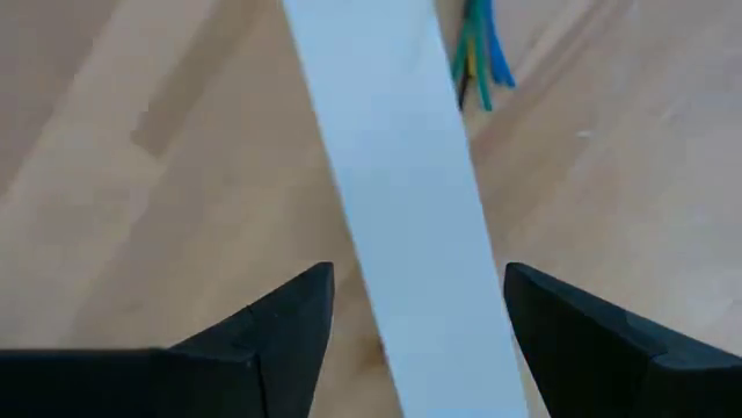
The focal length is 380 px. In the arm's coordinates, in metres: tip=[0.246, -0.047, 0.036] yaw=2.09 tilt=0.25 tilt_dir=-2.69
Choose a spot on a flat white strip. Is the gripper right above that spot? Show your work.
Flat white strip: pixel (405, 209)
Where the gripper would land: (398, 250)
Gap right in the picture ~ 0.002 m
Gap up in the picture ~ 0.016 m
Picture right, in the arm's axes = (cos(yaw), sin(yaw)) = (cos(2.09), sin(2.09)) = (-0.496, 0.868)
Picture up, in the arm's axes = (-sin(yaw), cos(yaw)) = (-0.868, -0.496)
Move = gap right * picture right + gap up * picture up = 0.002 * (-0.496, 0.868) + 0.016 * (-0.868, -0.496) = (-0.015, -0.006) m
Target = tip + move = (0.246, -0.047) + (-0.015, -0.006) = (0.231, -0.053) m
Length of the move = sqrt((-0.015)**2 + (-0.006)**2) = 0.016 m
Lined up (within 0.02 m)? 0.016 < 0.02, so yes
